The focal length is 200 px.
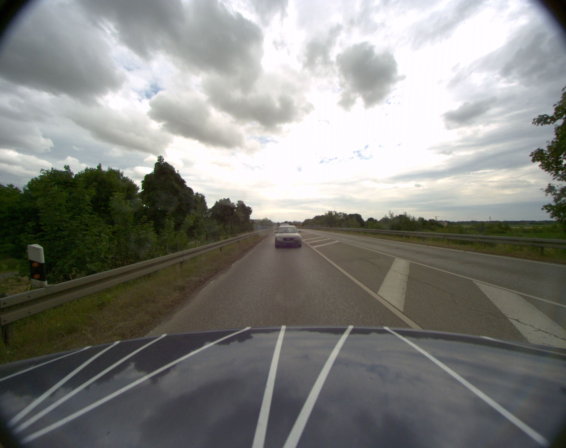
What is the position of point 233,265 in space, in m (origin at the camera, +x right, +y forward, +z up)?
(-2.11, 8.22, -1.60)

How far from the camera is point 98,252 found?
5.02 meters

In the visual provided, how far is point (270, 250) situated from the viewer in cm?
1246

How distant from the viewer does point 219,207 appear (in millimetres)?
38041

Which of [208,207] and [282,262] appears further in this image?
[208,207]

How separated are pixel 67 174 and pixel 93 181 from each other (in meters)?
3.33

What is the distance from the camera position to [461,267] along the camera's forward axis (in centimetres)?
675

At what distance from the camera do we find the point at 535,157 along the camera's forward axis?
29.3 ft

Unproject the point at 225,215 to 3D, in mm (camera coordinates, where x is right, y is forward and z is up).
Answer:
(-11269, 37946, 2072)

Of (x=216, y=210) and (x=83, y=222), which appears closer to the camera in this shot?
(x=83, y=222)

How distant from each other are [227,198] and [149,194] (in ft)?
80.0

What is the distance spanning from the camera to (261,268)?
7.55 meters

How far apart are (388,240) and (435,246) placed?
4.97m

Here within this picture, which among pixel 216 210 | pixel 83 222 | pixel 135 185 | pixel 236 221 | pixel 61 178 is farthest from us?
pixel 236 221

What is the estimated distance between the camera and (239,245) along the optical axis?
1341 centimetres

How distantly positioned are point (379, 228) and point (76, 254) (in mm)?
23946

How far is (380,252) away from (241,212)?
38.8 metres

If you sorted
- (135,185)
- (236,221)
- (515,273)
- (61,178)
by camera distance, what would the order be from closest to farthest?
(515,273)
(61,178)
(135,185)
(236,221)

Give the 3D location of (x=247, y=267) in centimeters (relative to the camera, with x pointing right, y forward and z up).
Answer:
(-142, 772, -161)

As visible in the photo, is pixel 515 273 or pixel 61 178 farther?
pixel 61 178

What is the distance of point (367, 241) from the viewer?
16358 millimetres

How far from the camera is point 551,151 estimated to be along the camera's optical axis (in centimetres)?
739

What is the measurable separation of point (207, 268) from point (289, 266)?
2.98 metres
